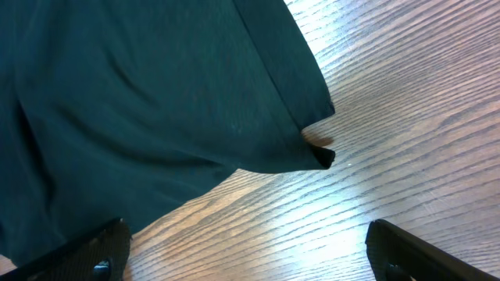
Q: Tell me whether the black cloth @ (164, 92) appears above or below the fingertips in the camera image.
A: The black cloth @ (164, 92) appears above the fingertips in the camera image.
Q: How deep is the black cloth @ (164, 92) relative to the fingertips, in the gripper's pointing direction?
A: The black cloth @ (164, 92): 18.5 cm.
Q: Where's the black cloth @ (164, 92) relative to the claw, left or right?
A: Left, I think.
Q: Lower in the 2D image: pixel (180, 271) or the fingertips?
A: In the 2D image, pixel (180, 271) appears lower than the fingertips.
